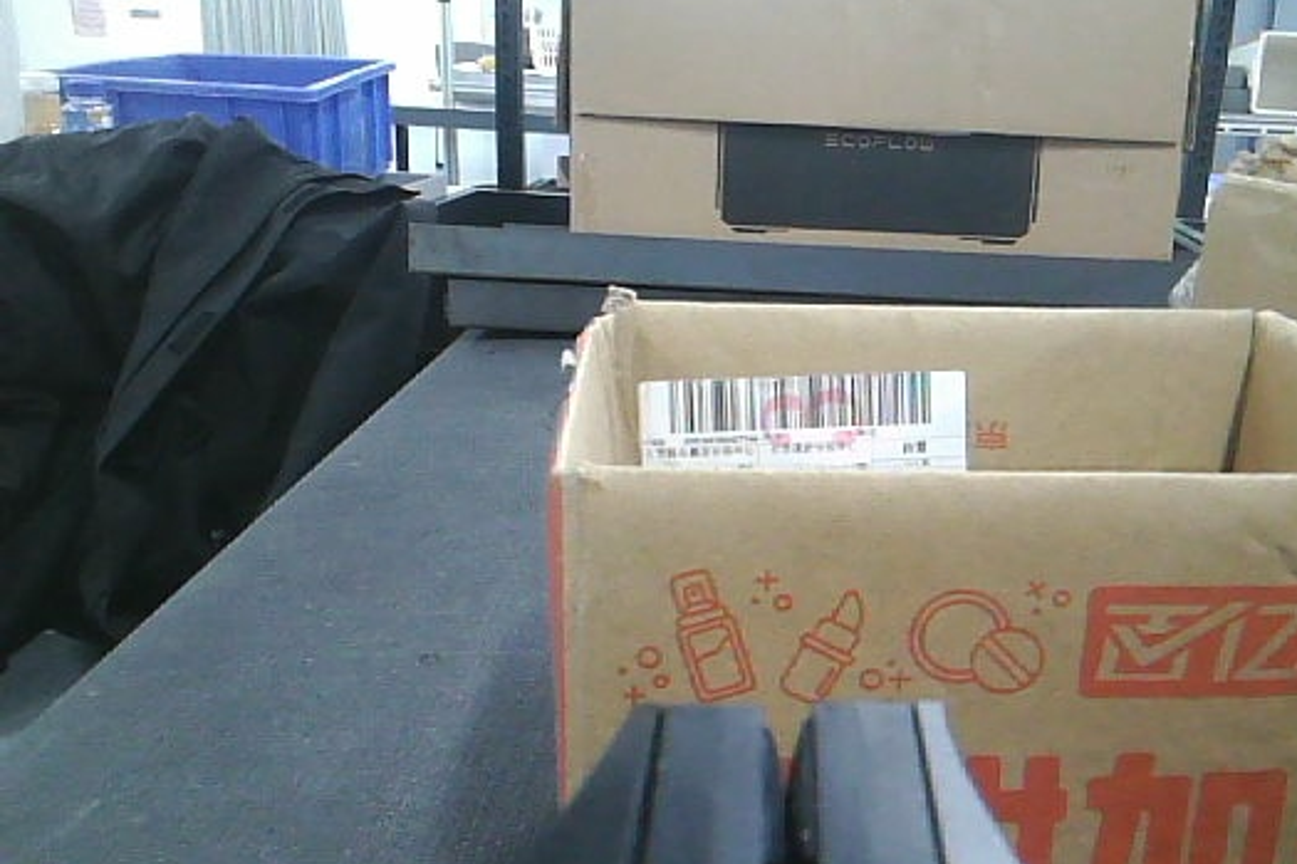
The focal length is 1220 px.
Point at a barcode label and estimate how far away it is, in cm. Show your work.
Pixel: (805, 422)
Edge pixels: (642, 420), (964, 420)
Size in the image = 964 − 642 = 322 px
Real size ≈ 9.3 cm
Depth = focal length × real size / size in the image = 1220 × 9.3 / 322 = 35.2 cm
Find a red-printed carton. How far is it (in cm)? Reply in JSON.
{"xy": [1063, 716], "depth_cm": 22.5}
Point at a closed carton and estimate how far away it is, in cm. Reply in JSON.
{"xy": [879, 80], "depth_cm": 94.8}
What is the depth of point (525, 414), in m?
0.782
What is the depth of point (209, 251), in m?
1.017
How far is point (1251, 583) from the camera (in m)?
0.217
